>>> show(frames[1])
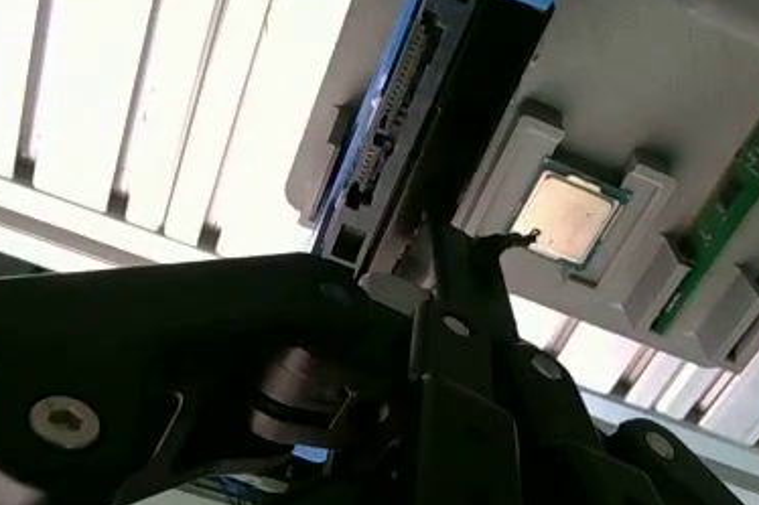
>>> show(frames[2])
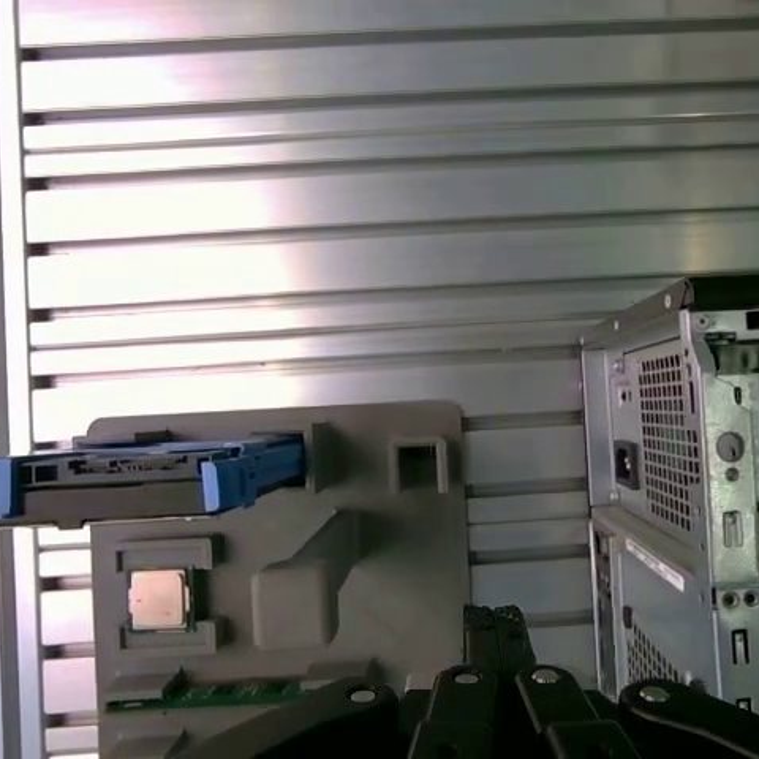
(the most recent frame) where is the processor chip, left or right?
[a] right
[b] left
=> b
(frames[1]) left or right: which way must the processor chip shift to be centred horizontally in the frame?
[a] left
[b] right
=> a
